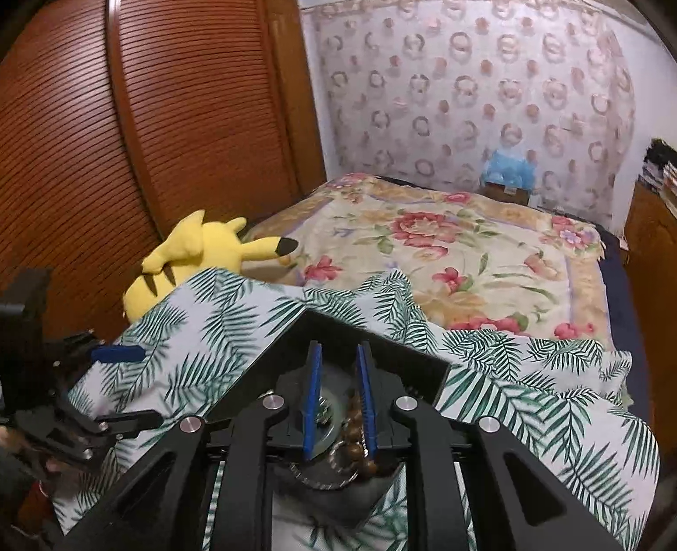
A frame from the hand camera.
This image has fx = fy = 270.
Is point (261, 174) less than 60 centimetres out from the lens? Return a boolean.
False

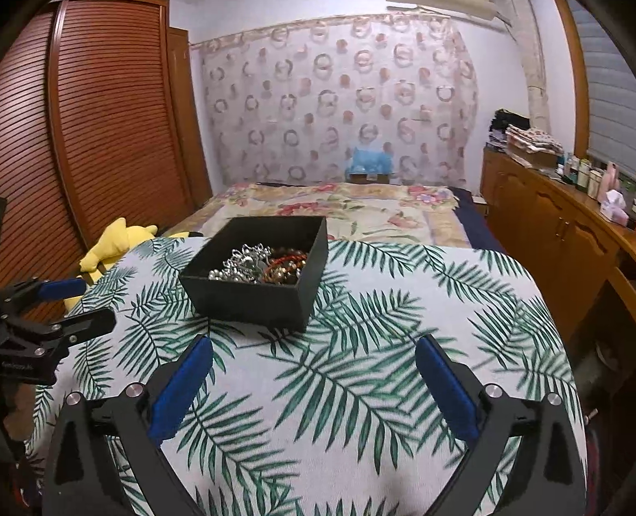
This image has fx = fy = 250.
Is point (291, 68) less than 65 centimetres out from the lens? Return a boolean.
False

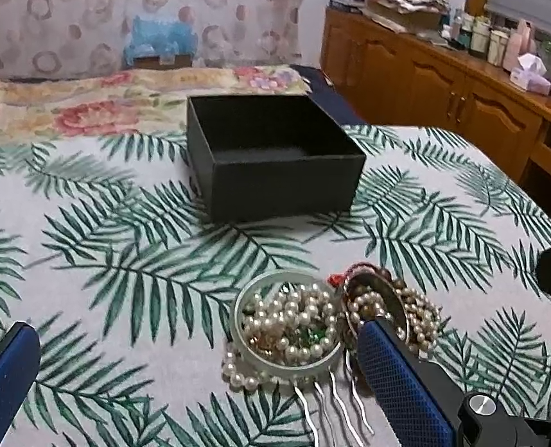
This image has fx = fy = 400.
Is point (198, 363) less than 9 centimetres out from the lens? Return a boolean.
False

